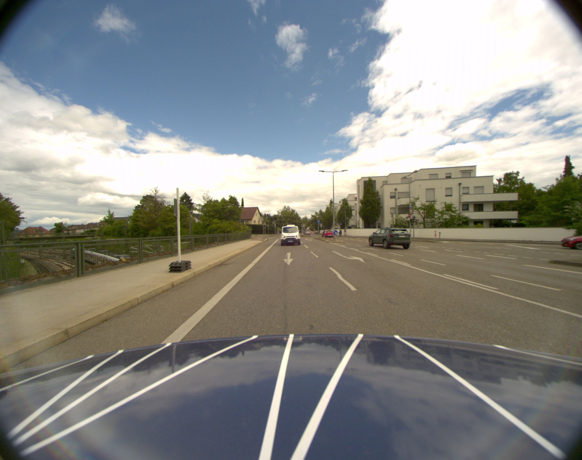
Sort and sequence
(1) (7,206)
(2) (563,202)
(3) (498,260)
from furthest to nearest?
(1) (7,206) > (2) (563,202) > (3) (498,260)

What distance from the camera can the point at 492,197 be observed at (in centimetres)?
3279

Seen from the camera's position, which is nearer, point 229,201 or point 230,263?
point 230,263

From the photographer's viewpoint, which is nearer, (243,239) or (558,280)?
(558,280)

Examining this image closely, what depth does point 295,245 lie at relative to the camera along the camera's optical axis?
71.3ft

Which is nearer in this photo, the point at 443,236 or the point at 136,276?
the point at 136,276

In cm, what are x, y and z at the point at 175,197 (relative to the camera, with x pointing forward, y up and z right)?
(723, 123, -414)

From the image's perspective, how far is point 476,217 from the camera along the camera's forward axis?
33258mm

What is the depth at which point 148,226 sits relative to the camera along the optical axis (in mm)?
63700

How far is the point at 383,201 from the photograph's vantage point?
40.5 metres

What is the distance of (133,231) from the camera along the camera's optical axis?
71.8 metres

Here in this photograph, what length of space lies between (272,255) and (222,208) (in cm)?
3444

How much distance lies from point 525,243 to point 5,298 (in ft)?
122

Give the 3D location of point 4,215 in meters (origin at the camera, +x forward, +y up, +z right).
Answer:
(42.11, 3.40, -59.19)

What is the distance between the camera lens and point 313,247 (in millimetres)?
18068

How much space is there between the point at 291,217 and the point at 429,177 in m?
45.4

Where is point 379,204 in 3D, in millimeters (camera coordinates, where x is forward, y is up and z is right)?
(39527, 5402, 16858)

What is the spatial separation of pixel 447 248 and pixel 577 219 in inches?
730

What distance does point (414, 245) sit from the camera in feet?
45.3

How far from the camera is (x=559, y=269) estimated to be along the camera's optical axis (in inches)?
331

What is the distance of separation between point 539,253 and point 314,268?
16724mm

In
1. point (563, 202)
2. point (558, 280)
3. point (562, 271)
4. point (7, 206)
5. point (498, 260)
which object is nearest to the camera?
point (558, 280)

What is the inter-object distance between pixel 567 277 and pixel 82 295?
1457 centimetres
